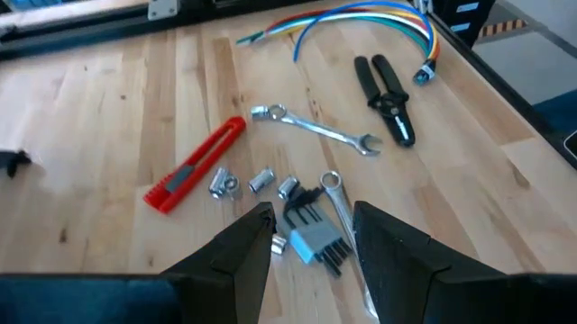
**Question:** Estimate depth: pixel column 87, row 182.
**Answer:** 32.7 cm

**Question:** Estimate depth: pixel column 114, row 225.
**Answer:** 29.3 cm

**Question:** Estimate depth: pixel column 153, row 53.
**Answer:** 46.6 cm

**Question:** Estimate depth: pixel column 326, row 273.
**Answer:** 25.1 cm

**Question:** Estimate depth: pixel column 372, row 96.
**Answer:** 35.7 cm

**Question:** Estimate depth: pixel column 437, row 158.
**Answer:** 31.0 cm

